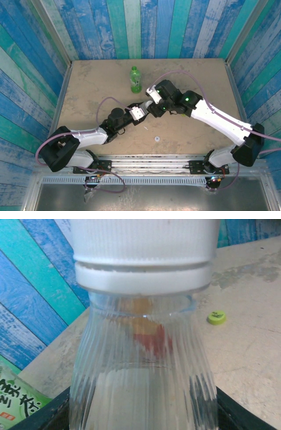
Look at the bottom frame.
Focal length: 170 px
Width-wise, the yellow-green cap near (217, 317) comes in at 32 mm.
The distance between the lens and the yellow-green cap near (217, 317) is 313 mm.
